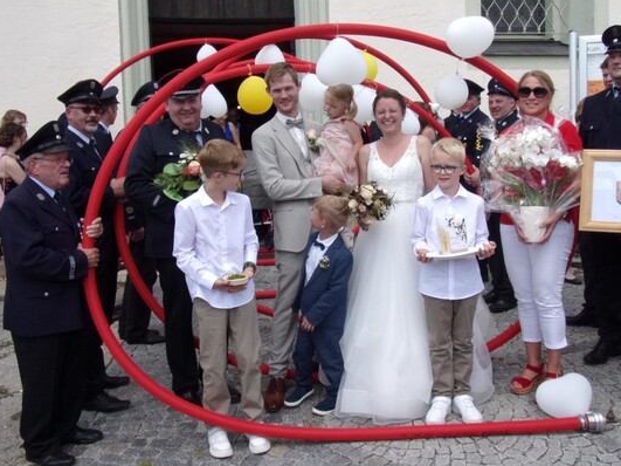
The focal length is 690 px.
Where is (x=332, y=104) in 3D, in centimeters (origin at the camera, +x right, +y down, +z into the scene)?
(15, -85, 461)

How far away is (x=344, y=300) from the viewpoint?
4.26m

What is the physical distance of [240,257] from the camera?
155 inches

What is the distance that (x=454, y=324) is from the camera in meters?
4.22

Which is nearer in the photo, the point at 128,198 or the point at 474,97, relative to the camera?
the point at 128,198

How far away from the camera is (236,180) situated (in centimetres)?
381

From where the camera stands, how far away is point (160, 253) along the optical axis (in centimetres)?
431

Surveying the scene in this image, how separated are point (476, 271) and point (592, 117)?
162cm

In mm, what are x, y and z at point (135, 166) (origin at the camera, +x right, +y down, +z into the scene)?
(-1091, -411, 4308)

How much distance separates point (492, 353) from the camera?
17.1 feet

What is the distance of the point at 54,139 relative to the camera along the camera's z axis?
3.70 m

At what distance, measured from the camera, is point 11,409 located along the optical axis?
15.2 ft

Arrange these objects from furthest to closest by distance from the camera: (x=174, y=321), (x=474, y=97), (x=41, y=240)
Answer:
1. (x=474, y=97)
2. (x=174, y=321)
3. (x=41, y=240)

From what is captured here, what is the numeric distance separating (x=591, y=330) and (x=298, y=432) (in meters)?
3.06

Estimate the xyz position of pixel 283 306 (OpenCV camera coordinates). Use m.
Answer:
(-0.17, 0.47, 4.44)

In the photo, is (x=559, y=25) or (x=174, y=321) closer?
(x=174, y=321)

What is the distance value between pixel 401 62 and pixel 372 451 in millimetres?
6205

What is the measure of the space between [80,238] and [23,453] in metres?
1.27

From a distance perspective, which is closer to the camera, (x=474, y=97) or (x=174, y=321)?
(x=174, y=321)

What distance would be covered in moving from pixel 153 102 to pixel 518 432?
9.14 feet

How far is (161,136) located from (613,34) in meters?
3.12

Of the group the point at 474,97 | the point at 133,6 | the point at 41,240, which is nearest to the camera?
the point at 41,240

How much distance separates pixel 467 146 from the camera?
6.61m
